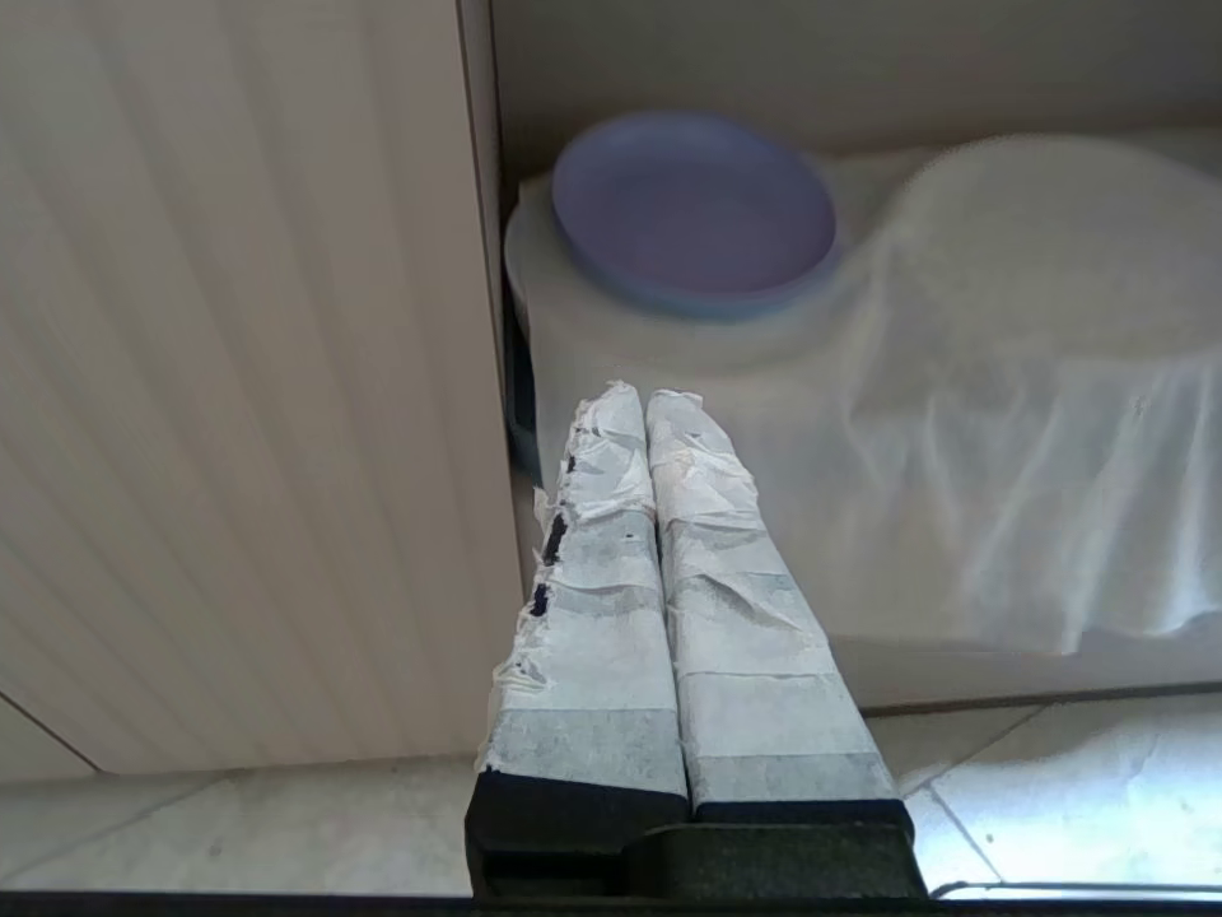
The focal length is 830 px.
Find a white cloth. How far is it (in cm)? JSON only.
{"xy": [1057, 415], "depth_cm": 50.1}
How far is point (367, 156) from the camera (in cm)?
30.6
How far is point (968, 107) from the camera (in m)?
0.703
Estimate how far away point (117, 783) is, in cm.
79.2
